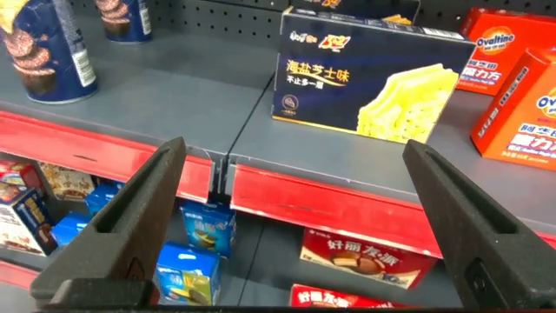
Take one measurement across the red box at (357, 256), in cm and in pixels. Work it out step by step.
Physical size ≈ 26.5 cm
Edges: (303, 242), (424, 274)
Size in pixels = √((424 - 303)² + (274 - 242)²) = 125 px
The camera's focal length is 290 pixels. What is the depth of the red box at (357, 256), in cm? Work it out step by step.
Distance from the camera = focal length × physical size / size in pixels = 290 × 26.5 / 125 = 61.5 cm
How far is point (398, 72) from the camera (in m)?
0.276
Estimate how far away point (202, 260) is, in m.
0.510
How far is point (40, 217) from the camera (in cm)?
58.7
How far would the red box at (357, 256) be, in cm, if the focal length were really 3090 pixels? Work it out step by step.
Distance from the camera = focal length × physical size / size in pixels = 3090 × 26.5 / 125 = 655.1 cm
